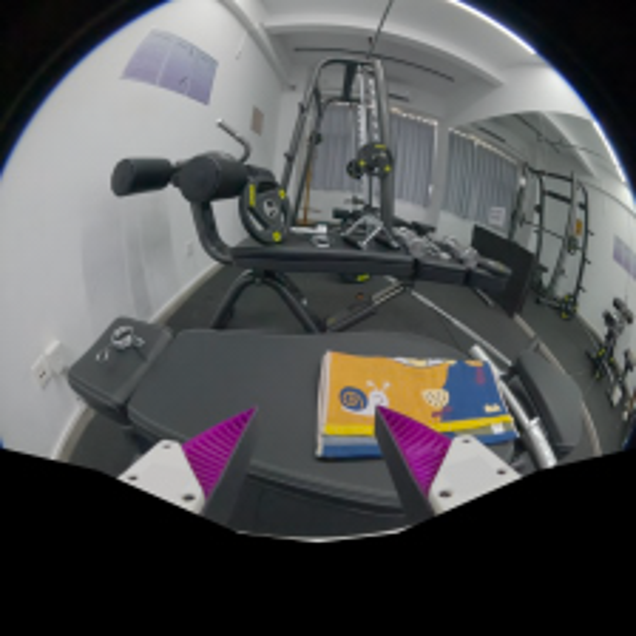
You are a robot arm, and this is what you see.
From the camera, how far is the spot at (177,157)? 1129mm
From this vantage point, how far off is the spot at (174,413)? 304mm
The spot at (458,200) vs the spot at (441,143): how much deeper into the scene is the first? 653mm
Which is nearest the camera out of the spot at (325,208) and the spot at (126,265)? The spot at (126,265)
